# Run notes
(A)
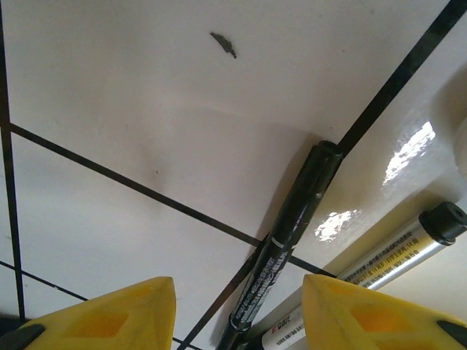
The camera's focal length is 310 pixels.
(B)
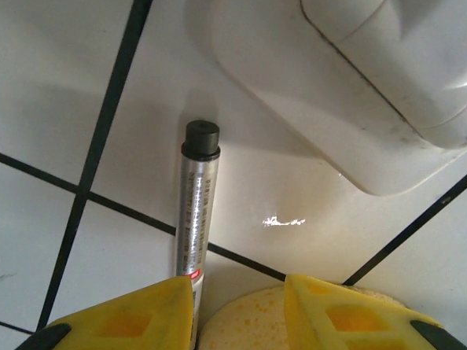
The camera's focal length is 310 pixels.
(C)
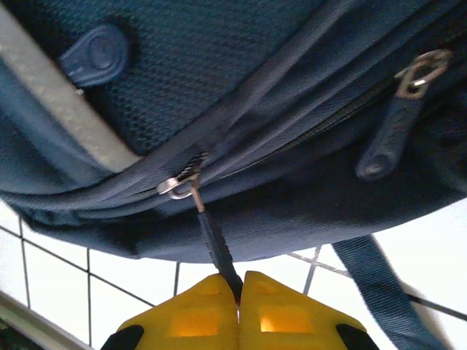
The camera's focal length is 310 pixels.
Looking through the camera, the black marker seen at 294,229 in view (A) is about 9.2cm away.
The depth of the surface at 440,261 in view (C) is 16.9cm.
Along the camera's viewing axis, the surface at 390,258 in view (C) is 17.9cm out.
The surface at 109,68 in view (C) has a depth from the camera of 7.5cm.
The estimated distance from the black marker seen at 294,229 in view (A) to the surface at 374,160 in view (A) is 3.0cm.
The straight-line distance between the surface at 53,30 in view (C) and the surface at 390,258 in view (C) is 19.1cm.
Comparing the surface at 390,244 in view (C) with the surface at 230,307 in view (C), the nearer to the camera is the surface at 230,307 in view (C).
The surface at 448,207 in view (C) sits 16.0cm from the camera.
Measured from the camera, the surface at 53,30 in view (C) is 7.9cm away.
